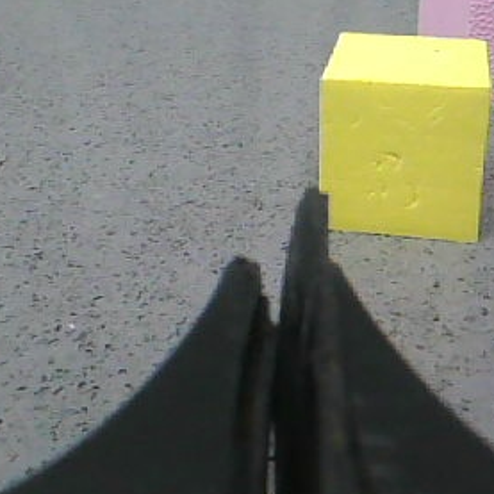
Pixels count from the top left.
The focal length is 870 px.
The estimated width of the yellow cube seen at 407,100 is 5.8 centimeters.
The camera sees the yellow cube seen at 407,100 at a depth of 30.9 centimeters.
